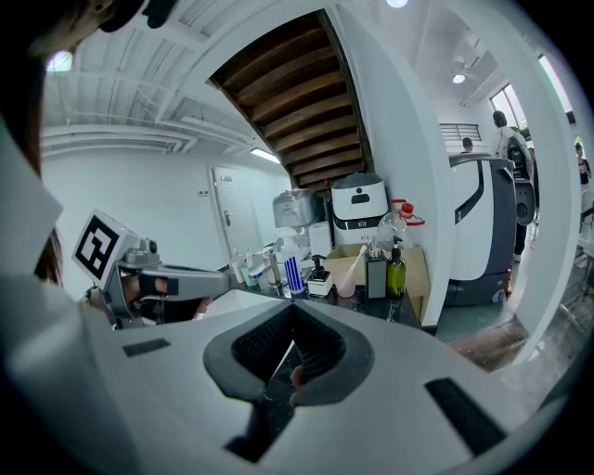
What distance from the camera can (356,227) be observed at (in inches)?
49.35

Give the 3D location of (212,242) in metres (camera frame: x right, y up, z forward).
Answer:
(-1.554, -0.177, 2.350)

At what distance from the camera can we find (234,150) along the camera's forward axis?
2660mm

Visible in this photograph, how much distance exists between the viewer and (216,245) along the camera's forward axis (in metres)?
2.429

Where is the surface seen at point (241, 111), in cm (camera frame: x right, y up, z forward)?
(-66.1, 147.3, 131.3)

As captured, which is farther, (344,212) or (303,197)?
(303,197)

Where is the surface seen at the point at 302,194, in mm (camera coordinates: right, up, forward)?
(67, 448, 1576)

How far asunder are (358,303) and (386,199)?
1.208 m

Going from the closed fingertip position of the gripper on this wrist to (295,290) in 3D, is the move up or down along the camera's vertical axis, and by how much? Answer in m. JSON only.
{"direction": "down", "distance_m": 0.164}

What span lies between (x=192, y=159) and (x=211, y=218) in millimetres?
1166

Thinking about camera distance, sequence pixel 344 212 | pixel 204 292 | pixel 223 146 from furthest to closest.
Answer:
pixel 223 146 > pixel 344 212 > pixel 204 292

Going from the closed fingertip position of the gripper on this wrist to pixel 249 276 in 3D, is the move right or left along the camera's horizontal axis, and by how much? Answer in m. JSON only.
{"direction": "left", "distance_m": 0.162}

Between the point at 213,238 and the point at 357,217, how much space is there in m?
2.419

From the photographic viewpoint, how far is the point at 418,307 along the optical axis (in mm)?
590

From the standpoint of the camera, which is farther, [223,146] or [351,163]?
[223,146]

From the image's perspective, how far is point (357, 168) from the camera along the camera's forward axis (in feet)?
6.946

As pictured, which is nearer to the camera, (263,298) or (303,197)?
(263,298)

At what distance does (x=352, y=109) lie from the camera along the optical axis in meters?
1.292

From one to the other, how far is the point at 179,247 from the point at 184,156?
1.577 meters

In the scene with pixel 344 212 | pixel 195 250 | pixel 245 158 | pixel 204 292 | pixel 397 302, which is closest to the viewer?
pixel 204 292

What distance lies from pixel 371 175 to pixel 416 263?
3.081 feet

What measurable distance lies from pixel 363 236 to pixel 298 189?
90.0 cm

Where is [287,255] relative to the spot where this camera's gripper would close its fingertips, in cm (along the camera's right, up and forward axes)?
(-2.5, -2.6, 37.6)

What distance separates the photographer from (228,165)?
2.727 metres

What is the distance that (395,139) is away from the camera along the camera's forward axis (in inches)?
29.60

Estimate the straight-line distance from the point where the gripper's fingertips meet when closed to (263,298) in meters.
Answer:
0.505

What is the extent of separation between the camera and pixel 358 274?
464mm
